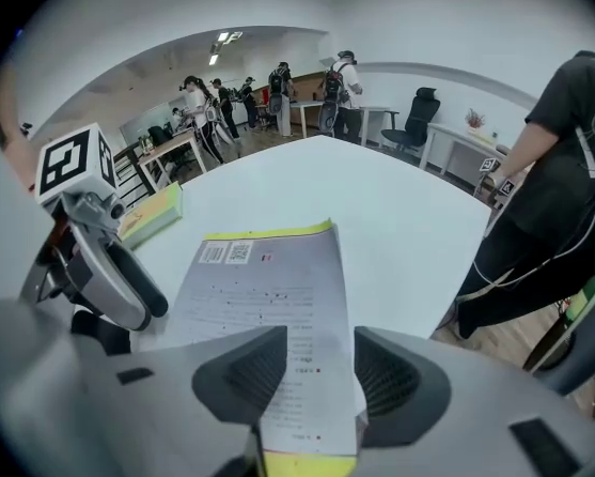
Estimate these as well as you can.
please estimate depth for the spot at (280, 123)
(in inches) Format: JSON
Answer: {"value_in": 138.0}
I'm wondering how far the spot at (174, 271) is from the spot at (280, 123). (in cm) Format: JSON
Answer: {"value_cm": 435.7}
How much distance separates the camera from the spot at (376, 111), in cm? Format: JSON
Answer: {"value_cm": 216.3}
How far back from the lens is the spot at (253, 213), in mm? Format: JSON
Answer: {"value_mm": 271}
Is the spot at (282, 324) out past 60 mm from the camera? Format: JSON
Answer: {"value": true}
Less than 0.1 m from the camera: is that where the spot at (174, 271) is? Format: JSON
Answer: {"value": false}
